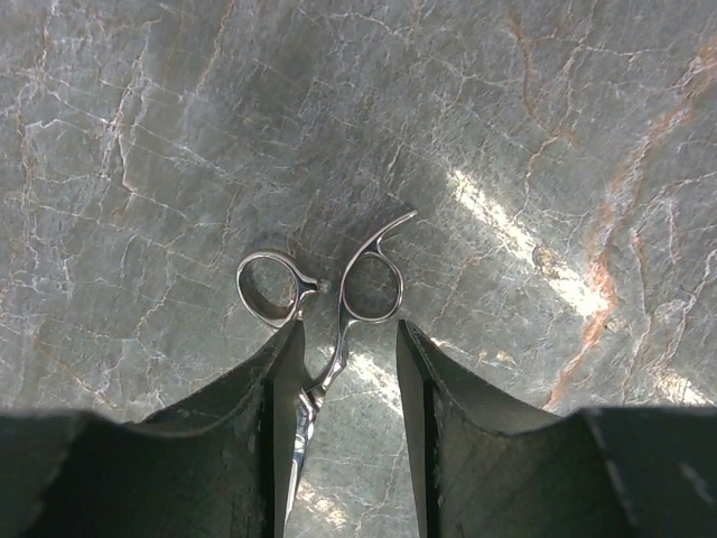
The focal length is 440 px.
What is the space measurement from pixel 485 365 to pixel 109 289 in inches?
5.69

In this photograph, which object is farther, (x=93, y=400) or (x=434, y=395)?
(x=93, y=400)

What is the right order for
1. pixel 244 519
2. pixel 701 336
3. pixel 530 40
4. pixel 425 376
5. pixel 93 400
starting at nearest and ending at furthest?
pixel 244 519 → pixel 425 376 → pixel 530 40 → pixel 701 336 → pixel 93 400

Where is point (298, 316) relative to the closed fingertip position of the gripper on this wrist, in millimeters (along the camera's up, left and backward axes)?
(4, 19, -12)

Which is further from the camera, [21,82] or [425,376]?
[21,82]

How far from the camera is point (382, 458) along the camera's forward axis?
17.6cm

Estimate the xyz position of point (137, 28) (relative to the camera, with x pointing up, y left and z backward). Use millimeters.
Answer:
(78, 71, -140)

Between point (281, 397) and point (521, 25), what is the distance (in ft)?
0.417

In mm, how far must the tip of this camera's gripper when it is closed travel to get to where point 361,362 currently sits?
22

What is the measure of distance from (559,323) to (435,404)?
9.3 centimetres

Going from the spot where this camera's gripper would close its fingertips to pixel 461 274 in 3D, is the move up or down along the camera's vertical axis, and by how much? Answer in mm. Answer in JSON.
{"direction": "up", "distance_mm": 19}

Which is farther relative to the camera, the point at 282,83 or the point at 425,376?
the point at 282,83

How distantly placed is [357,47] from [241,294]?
92mm

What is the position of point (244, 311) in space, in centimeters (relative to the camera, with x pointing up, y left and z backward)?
(-1.5, 4.2, -16.3)

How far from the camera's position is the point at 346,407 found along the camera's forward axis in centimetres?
17.1

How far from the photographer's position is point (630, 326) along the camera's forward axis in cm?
15.4

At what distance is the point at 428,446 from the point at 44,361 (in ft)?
0.545

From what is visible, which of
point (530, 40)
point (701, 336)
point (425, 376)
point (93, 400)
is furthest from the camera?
point (93, 400)

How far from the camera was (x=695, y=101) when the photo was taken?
133 mm

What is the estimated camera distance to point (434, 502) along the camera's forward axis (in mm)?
83

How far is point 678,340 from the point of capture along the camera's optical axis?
0.506 feet

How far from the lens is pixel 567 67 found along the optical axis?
0.134 m

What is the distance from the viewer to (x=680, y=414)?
35mm

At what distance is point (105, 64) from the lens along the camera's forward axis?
0.471 feet

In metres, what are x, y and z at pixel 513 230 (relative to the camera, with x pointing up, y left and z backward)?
(0.013, -0.053, -0.148)

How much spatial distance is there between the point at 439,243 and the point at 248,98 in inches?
3.15

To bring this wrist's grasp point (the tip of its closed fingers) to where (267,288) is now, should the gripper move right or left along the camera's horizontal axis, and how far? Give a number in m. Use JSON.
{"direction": "left", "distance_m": 0.031}
